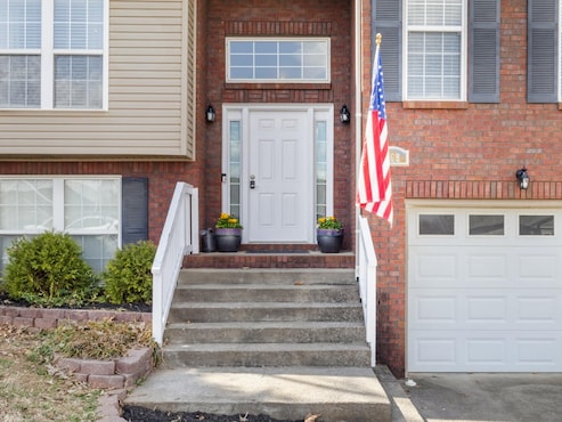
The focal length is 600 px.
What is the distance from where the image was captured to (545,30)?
24.2ft

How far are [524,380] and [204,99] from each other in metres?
5.80

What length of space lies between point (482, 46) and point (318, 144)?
107 inches

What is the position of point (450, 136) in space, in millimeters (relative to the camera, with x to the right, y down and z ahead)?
(2118, -930, 7384)

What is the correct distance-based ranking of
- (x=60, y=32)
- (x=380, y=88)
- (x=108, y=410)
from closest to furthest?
(x=108, y=410), (x=380, y=88), (x=60, y=32)

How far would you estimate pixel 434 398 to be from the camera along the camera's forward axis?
657 cm

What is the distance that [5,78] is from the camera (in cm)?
773

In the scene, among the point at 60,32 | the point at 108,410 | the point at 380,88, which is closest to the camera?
the point at 108,410

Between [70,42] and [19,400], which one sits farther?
[70,42]

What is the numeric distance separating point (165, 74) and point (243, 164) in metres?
1.84

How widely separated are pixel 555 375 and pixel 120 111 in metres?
6.57

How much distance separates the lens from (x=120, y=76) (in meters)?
7.73

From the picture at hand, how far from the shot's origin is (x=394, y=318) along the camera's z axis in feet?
24.0

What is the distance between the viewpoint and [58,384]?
17.6 feet

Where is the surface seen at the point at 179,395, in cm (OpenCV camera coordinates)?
(-89, 161, 522)

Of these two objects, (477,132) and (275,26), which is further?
(275,26)

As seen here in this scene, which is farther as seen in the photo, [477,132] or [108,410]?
[477,132]

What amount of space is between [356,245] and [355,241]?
0.19 metres

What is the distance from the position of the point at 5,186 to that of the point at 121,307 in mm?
2686

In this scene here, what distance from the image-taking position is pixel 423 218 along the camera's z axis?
7706mm

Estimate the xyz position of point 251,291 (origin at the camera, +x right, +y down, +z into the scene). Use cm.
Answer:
(-35, 95, 705)

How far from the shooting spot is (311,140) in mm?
8899

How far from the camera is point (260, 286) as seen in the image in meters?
7.14
